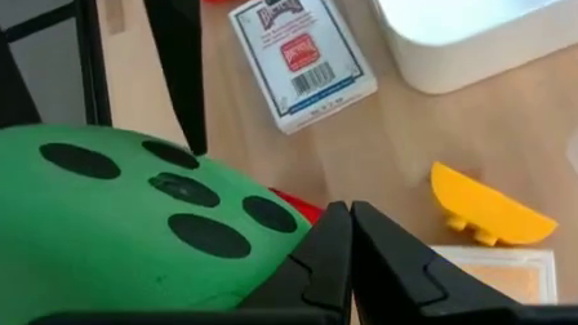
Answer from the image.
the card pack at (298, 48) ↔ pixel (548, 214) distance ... 0.175m
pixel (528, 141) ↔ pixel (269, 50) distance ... 0.167m
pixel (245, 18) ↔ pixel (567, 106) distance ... 0.207m
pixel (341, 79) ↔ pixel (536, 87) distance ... 0.113m
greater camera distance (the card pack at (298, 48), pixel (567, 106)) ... The card pack at (298, 48)
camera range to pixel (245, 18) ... 0.289m
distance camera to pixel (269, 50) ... 0.276m
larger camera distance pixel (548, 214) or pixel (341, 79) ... Pixel (341, 79)
